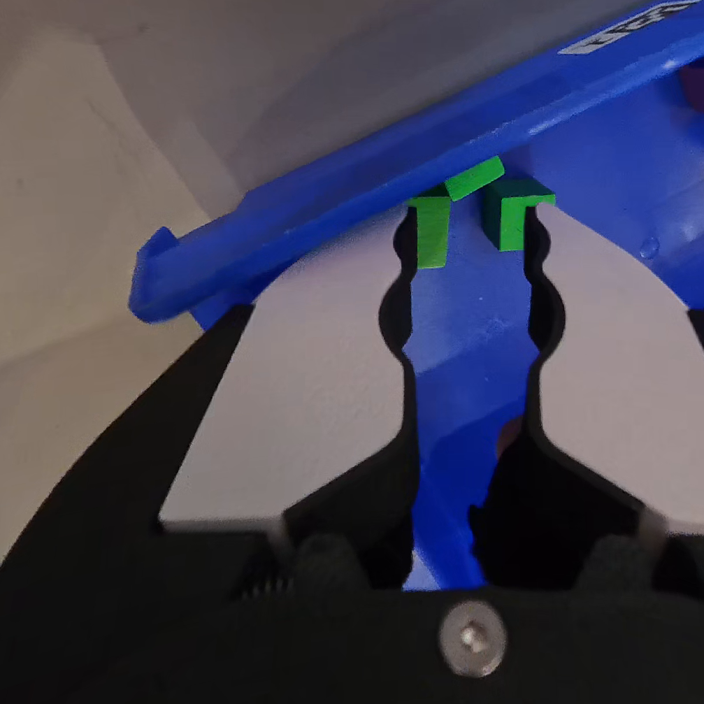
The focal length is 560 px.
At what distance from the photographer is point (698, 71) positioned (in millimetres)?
164

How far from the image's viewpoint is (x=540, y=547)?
9.34 inches

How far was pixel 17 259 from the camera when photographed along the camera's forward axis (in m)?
0.198

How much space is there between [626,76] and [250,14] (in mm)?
122

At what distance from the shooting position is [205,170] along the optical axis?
0.613 feet

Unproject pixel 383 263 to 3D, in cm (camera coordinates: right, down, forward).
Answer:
(0.7, -1.7, 10.4)

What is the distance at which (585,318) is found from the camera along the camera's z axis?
0.086 metres

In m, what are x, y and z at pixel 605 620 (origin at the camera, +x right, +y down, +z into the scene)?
(0.023, 0.024, 0.052)

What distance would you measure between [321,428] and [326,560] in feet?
0.059

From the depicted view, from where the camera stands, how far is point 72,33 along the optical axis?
16.4 cm

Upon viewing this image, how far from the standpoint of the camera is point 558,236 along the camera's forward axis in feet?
0.340

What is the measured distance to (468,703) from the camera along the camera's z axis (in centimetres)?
5.1

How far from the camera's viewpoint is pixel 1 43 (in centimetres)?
16.5

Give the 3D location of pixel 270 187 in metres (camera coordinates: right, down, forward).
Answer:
(-0.023, -0.051, 0.172)
